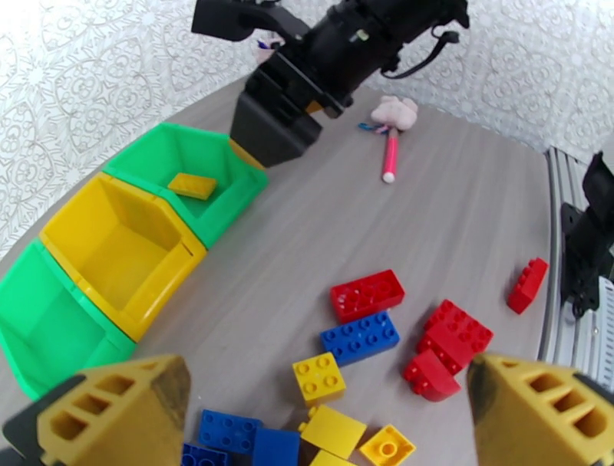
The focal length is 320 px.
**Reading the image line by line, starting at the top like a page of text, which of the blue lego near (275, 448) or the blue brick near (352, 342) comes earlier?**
the blue brick

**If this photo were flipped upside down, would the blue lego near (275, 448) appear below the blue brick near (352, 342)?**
no

